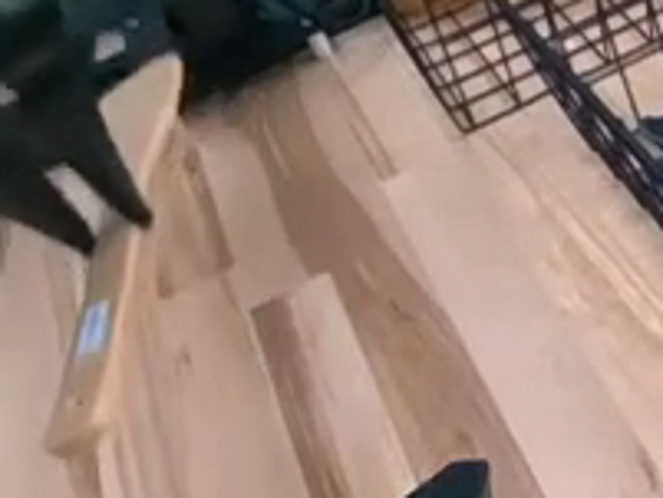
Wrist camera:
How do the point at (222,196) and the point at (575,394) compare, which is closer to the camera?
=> The point at (575,394)
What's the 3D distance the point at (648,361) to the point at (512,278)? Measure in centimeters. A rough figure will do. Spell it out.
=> Nine centimetres
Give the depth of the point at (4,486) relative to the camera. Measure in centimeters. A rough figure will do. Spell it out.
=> Fifty-five centimetres
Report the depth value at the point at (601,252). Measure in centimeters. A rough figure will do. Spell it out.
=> Fifty centimetres
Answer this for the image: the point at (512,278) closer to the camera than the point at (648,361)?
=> No
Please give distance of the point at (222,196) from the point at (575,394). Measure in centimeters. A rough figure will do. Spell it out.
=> Twenty-eight centimetres
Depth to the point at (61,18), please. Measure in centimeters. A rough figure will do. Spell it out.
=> Forty-four centimetres
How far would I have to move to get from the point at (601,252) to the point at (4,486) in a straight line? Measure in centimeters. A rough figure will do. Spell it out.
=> Thirty centimetres
